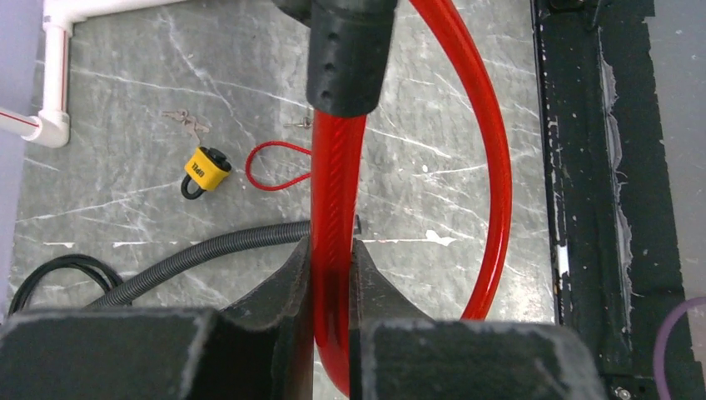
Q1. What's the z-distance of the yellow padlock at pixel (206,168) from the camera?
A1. 43.8 cm.

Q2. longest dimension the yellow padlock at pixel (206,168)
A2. 7.4 cm.

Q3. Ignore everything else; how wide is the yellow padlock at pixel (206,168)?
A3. 4.7 cm.

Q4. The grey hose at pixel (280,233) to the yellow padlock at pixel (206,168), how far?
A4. 12.3 cm.

